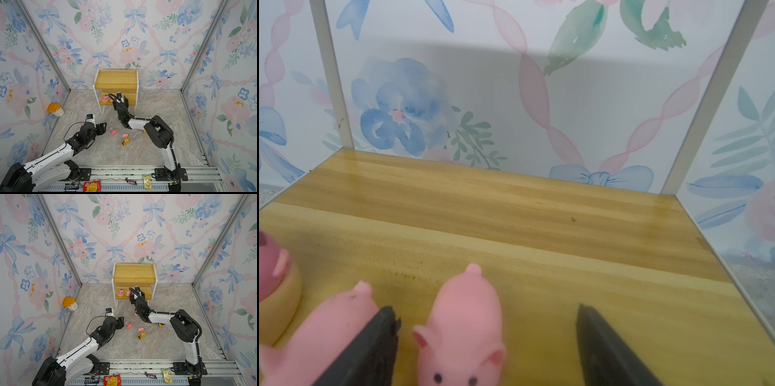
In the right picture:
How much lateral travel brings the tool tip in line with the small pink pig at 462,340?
left by 1.0 cm
